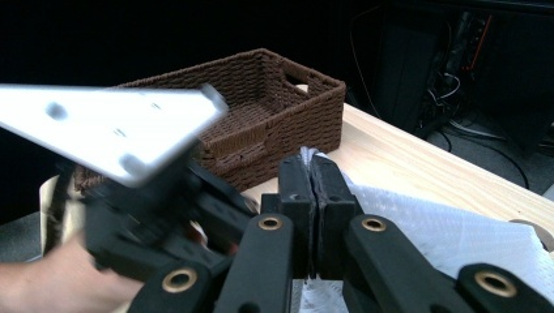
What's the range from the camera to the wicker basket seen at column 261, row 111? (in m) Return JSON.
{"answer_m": 0.632}
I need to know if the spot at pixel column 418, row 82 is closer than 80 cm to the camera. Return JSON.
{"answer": false}
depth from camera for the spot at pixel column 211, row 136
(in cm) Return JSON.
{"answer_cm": 56.9}
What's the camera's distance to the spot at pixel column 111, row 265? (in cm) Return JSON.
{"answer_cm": 13.2}
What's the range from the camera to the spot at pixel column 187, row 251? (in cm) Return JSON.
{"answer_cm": 14.1}
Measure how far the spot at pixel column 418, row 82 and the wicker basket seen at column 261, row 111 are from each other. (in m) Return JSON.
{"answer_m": 0.986}
